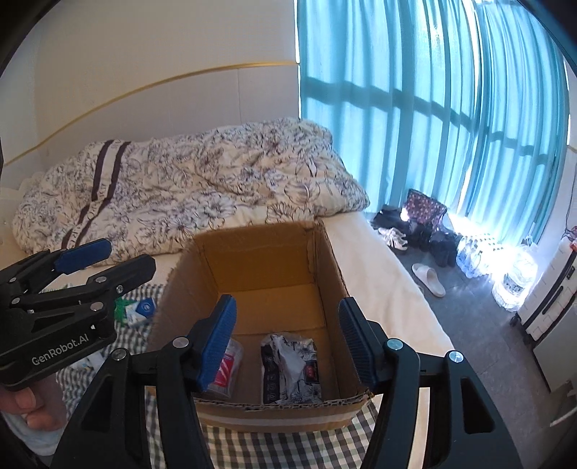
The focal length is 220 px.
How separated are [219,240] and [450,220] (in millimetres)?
1942

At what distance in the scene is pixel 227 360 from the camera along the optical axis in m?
0.270

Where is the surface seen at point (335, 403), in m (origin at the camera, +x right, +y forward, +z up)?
(0.038, 0.142, -0.129)

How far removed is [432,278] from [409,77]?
1.377m

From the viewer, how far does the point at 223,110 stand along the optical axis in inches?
41.04

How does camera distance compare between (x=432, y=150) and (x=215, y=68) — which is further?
(x=432, y=150)

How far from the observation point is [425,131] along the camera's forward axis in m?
1.318

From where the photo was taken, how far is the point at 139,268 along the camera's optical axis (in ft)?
0.393

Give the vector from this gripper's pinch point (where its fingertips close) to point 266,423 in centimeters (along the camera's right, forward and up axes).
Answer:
(-2.2, 3.3, -13.8)

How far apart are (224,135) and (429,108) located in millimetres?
1491

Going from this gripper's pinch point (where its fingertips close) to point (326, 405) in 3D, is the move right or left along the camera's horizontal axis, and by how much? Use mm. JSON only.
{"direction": "right", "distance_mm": 29}

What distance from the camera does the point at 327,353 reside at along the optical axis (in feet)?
1.059

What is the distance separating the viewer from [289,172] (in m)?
0.654

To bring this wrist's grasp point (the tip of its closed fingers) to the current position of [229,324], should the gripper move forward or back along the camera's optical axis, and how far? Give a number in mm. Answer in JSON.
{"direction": "back", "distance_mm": 24}

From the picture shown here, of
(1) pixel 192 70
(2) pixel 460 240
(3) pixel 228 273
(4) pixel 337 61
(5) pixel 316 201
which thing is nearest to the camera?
(3) pixel 228 273

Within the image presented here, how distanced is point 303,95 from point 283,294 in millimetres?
1203

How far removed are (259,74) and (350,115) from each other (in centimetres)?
61.7

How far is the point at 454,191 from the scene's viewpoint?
161.1 cm

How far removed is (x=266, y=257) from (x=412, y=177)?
1685mm

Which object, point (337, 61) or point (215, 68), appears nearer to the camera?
point (215, 68)

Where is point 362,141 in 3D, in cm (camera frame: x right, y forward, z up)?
(49.2, 131.2, 66.7)

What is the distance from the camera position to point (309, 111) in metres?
1.191

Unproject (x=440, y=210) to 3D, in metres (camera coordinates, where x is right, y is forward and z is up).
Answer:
(1.273, 1.532, 0.263)

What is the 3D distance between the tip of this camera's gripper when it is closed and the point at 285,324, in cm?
26.7

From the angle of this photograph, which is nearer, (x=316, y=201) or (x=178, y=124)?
(x=316, y=201)

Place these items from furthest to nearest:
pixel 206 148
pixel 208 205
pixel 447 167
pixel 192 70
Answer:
1. pixel 447 167
2. pixel 192 70
3. pixel 206 148
4. pixel 208 205

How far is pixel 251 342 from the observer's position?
1.138 ft
